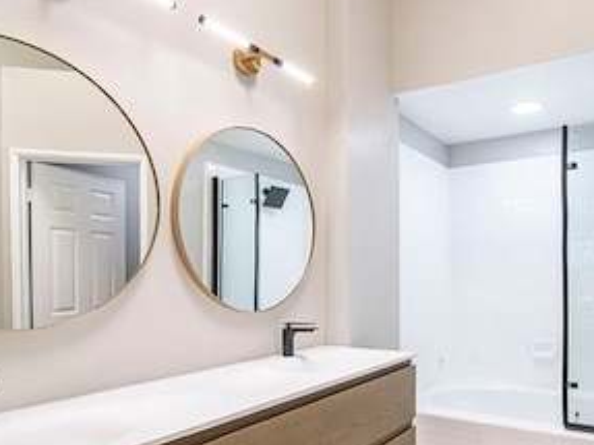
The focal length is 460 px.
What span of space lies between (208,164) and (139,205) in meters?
0.33

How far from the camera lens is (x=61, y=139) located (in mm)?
1510

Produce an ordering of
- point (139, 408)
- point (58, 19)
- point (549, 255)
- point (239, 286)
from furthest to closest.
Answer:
point (549, 255), point (239, 286), point (58, 19), point (139, 408)

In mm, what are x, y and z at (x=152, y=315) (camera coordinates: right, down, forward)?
(-455, 331, 1640)

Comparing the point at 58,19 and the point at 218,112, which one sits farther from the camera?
the point at 218,112

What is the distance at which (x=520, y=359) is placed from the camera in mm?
3160

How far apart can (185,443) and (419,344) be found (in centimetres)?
243

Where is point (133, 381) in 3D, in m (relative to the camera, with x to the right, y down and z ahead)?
(-0.49, 0.53, 1.55)

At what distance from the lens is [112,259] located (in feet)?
5.14

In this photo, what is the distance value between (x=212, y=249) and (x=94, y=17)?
80cm

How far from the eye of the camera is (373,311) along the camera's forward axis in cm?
238

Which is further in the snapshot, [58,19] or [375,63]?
[375,63]

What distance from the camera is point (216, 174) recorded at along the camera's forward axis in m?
1.89

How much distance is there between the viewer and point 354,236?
7.58 ft

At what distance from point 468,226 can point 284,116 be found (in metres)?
2.09

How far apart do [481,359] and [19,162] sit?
3213 millimetres

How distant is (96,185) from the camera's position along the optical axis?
157cm

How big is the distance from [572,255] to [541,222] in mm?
727

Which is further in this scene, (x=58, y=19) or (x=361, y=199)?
(x=361, y=199)

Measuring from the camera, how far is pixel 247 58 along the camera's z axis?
202 centimetres

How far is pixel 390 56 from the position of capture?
8.88 feet

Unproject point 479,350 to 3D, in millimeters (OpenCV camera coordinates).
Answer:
(1512, 1056, 3397)

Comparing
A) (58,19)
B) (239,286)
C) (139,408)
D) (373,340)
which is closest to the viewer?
(139,408)
